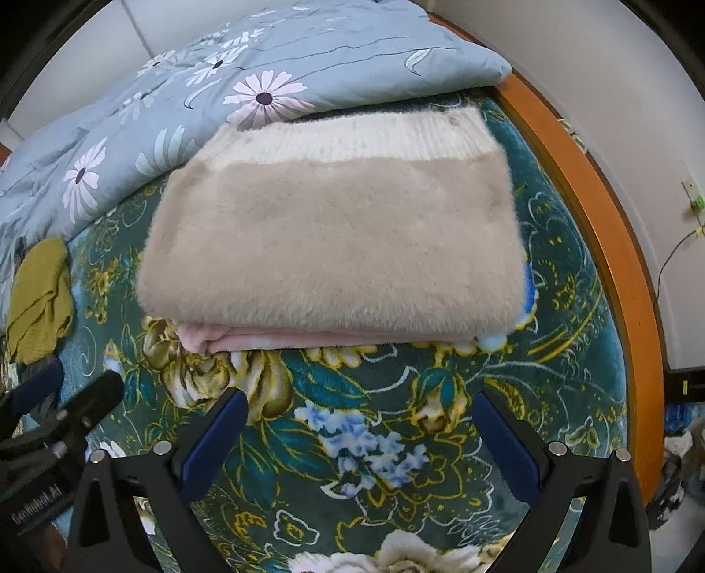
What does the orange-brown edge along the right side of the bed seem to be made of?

Wood, by the look of it

Distance of the pink garment at [265, 340] from the lens?

About 0.235m.

does the blue daisy quilt at [212, 102] sit further than 0.5m away from the lens

Nope.

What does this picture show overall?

A two-fingered gripper is over a bed with a dark green floral cover, where a fluffy beige garment lies folded near a blue daisy-patterned quilt.

Find the real distance, not the image one, between the bed at [388, 397] and the pink garment at [265, 340].

About 0.124m.

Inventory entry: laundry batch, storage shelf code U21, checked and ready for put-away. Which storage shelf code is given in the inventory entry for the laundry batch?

The storage shelf code is U21.

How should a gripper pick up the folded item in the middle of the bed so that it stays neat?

Support it from underneath, keeping it level

